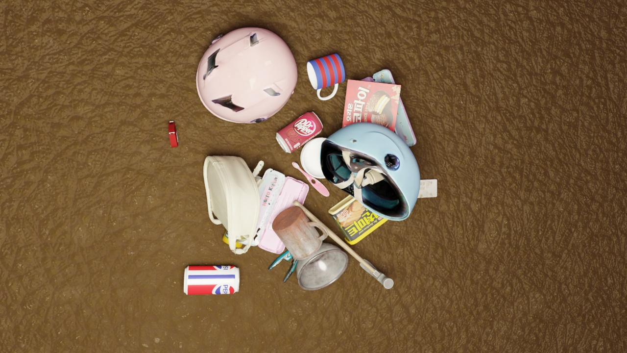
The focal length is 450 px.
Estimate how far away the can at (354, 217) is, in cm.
120.6
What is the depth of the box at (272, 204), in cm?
115.6
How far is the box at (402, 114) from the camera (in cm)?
118.3
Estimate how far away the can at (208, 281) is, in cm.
113.1
